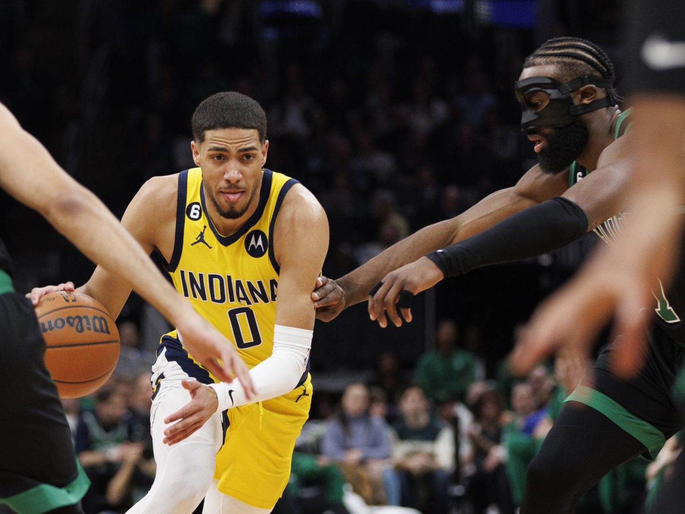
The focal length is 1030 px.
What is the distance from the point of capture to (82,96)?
16.1 metres

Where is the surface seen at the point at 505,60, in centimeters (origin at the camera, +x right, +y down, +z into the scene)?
(262, -315, 1660)

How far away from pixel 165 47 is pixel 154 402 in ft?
40.9

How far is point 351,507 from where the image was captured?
960cm

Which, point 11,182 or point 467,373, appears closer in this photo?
point 11,182

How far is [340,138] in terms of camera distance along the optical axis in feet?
48.2

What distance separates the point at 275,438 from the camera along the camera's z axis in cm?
449

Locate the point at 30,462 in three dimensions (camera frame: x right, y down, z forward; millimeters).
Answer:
(-857, 565, 2831)

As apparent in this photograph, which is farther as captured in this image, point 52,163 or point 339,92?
point 339,92

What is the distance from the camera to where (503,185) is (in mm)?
13446

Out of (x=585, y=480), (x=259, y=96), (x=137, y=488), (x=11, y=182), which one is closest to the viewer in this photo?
(x=11, y=182)

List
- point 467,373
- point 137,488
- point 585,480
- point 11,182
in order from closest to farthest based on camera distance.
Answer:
point 11,182 < point 585,480 < point 137,488 < point 467,373

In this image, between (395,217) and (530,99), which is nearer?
(530,99)

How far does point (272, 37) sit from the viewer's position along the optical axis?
56.1 feet

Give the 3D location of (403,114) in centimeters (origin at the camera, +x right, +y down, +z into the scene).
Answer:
(91, -212, 1533)

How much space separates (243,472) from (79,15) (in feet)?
44.8

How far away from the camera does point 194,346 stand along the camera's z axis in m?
2.93

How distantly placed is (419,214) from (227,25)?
221 inches

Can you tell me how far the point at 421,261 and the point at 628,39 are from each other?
1.50 metres

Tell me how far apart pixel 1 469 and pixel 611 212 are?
2.11m

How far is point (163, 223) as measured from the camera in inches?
180

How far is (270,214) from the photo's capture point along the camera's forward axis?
452 cm

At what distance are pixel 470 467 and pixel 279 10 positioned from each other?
975cm
